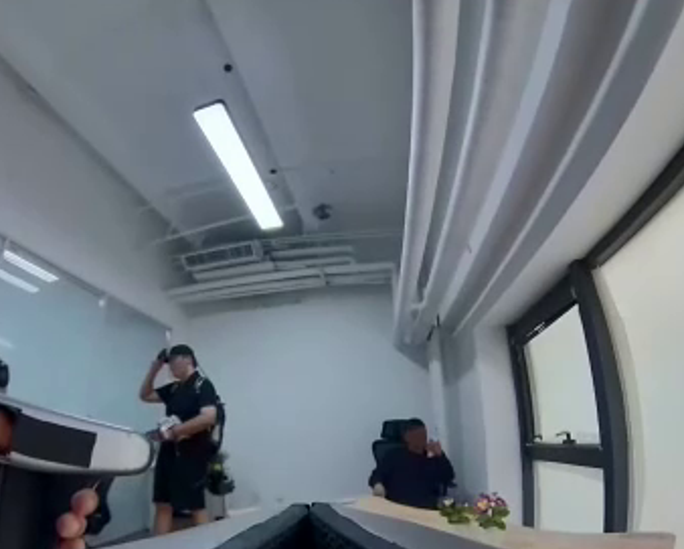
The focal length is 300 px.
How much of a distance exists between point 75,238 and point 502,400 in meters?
3.780

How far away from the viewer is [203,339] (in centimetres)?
359.9

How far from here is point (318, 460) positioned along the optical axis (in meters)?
2.748

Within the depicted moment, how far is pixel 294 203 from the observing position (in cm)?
311.0

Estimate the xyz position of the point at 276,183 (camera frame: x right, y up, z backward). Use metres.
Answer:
(-0.642, 0.934, -3.089)

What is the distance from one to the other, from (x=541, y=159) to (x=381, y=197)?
2.074 metres

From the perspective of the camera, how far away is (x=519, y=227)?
146.3 centimetres

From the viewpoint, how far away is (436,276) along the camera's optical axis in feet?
6.318

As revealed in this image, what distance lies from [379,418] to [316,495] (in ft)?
3.457

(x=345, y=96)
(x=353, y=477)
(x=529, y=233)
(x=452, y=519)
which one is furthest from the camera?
(x=353, y=477)

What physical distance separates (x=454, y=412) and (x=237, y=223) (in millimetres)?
3066

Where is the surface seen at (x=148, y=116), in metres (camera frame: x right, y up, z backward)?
(-1.544, 1.412, -2.248)

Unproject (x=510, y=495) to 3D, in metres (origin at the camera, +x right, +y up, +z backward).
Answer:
(1.193, -1.384, -1.581)

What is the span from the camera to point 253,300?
379.2 centimetres

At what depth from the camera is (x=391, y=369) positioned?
316.9 cm

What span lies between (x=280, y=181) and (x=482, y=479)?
3132 mm

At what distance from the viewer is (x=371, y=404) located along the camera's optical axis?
300.2 centimetres

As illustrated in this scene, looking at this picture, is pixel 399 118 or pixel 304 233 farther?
pixel 304 233

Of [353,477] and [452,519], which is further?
[353,477]

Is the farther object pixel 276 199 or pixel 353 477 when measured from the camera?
pixel 276 199

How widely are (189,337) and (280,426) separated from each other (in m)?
1.740

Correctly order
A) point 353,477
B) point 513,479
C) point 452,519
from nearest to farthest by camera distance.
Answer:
point 452,519, point 513,479, point 353,477

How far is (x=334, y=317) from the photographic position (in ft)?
11.654
